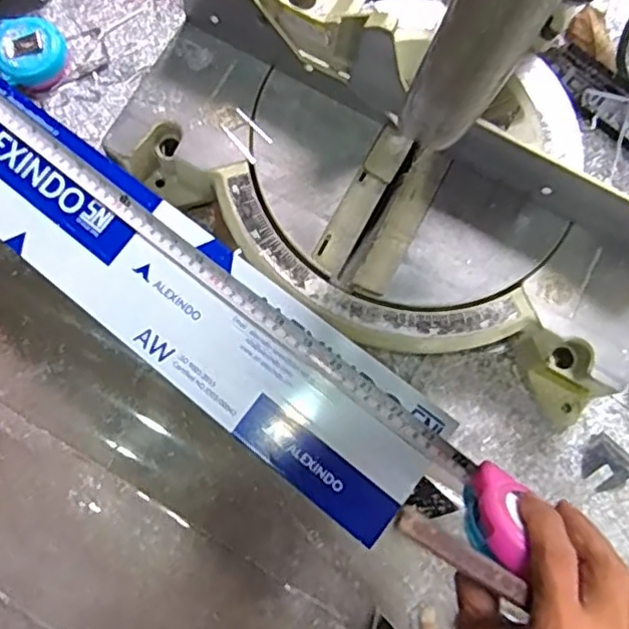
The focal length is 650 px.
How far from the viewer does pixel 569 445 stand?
1.908 ft

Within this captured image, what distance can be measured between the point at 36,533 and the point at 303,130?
1.287 ft

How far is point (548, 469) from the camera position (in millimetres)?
574

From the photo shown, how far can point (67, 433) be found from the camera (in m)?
0.54

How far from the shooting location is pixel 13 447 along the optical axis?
534 mm

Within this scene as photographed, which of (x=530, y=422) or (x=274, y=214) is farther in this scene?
(x=530, y=422)

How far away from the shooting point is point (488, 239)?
0.53m

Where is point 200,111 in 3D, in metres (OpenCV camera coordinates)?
(-0.096, -0.170, 0.526)

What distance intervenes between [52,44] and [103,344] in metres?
0.28

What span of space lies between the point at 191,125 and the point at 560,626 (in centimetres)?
42.0

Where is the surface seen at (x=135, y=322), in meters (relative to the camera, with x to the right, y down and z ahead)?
(-0.132, 0.005, 0.473)

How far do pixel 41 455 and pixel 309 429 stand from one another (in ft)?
0.78

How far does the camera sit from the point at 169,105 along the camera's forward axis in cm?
52.3

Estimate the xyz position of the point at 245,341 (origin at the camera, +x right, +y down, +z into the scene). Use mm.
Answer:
(-50, 18, 467)

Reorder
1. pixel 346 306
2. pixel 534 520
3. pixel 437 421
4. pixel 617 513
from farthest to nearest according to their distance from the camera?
1. pixel 617 513
2. pixel 346 306
3. pixel 437 421
4. pixel 534 520

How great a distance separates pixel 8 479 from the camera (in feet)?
1.73

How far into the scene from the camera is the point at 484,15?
0.22 m

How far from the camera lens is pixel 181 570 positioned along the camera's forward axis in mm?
535

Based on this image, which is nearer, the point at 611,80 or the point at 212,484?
the point at 212,484

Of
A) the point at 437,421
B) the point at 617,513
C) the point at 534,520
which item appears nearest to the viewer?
the point at 534,520

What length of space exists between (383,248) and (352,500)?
19.3 centimetres

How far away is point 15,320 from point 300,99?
0.31 metres

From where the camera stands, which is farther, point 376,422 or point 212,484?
point 212,484
